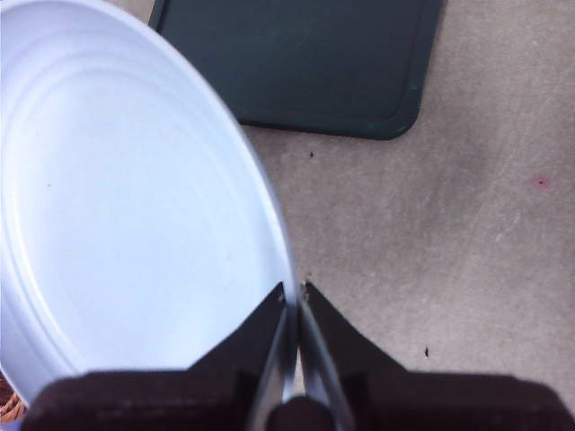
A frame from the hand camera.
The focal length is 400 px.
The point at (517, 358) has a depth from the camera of 25.3 centimetres.
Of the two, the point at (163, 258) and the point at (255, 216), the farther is the point at (163, 258).
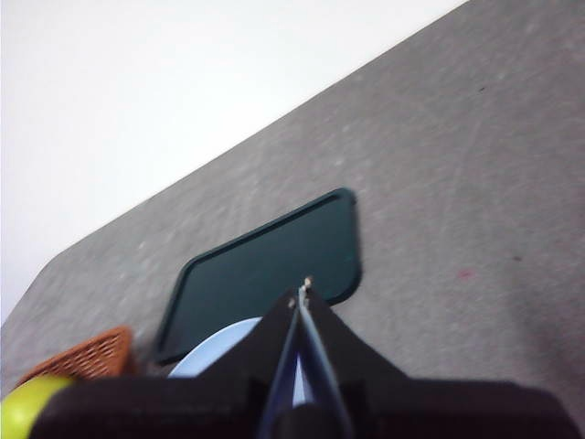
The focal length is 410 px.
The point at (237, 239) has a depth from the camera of 53.6 centimetres.
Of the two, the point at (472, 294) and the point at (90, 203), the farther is the point at (90, 203).
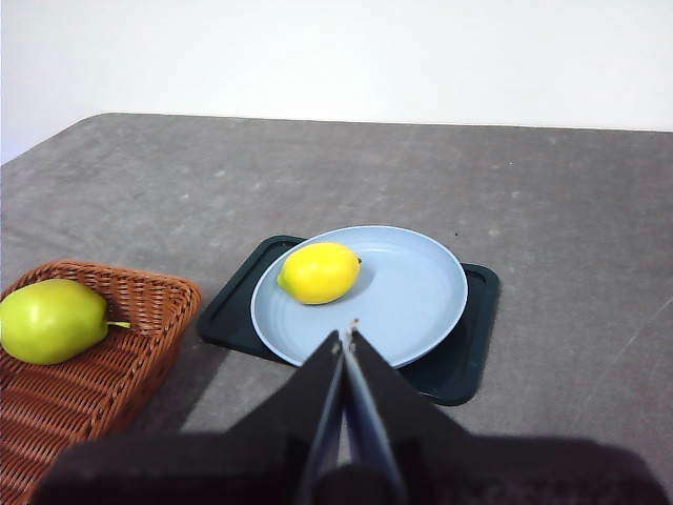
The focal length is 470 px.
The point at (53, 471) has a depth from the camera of 5.3 centimetres.
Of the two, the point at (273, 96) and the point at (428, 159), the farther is the point at (273, 96).
